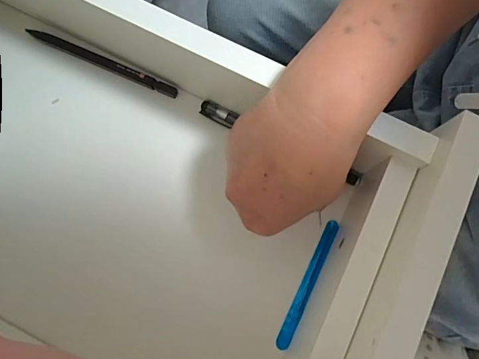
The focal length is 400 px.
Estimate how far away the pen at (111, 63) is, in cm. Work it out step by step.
Opposite edges: (25, 29), (177, 94)
True size across the line of sight ≈ 14.0 cm
Size in the image = √((177 - 25)² + (94 - 29)²) = 165 px
Distance from the camera = focal length × true size / size in the image = 400 × 14.0 / 165 = 33.9 cm
